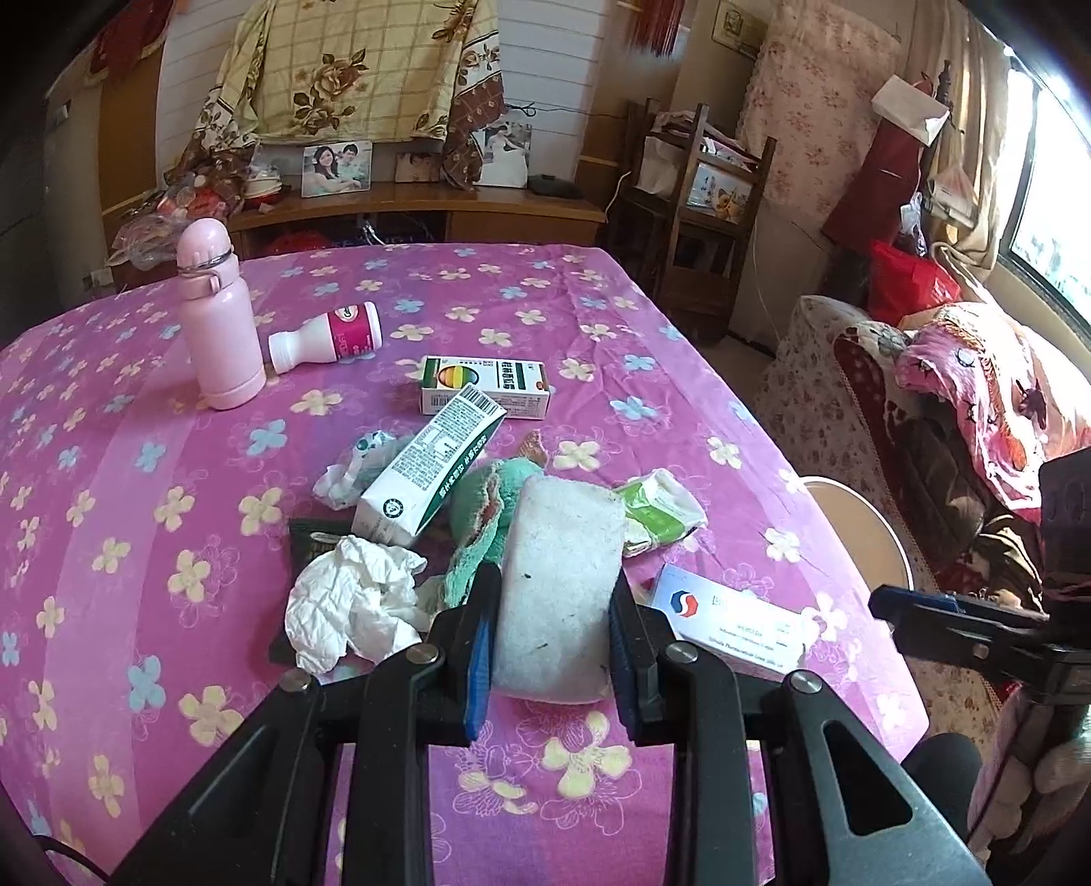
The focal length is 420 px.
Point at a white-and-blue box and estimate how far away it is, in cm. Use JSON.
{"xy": [729, 626], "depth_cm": 21.9}
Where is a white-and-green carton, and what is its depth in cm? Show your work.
Position in the image: (429, 473)
Endpoints: (402, 449), (453, 487)
Apparent size = √((453 − 402)² + (487 − 449)²) = 64 px
True size ≈ 3.6 cm
Depth = focal length × true size ÷ apparent size = 420 × 3.6 ÷ 64 = 23.6 cm
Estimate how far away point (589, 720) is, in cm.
19.2
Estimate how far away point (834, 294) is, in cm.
126.9
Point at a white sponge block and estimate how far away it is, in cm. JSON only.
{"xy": [560, 580], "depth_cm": 9.9}
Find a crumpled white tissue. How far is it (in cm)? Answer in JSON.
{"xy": [351, 602], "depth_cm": 18.1}
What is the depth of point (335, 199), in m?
1.045
